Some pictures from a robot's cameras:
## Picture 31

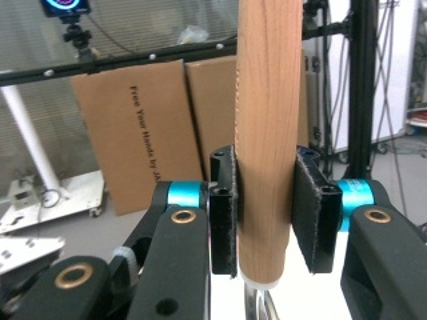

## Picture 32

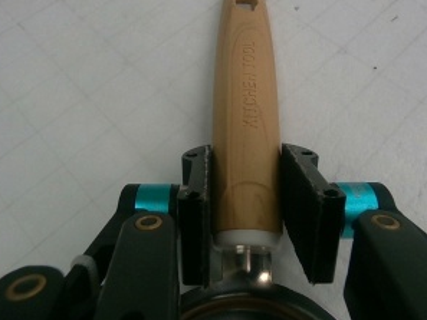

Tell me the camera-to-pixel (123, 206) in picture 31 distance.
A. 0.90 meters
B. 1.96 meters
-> B.
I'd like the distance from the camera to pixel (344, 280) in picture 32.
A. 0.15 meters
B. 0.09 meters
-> B.
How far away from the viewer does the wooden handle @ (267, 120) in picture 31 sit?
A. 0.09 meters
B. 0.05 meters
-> A.
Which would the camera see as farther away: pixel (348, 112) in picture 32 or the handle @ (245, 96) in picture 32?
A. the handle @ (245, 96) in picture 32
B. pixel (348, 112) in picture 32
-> B.
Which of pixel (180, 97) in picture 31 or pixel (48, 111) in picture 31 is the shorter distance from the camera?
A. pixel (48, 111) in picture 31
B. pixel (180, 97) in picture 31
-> B.
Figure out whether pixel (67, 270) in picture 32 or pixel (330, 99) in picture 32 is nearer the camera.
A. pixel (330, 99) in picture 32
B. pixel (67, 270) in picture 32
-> B.
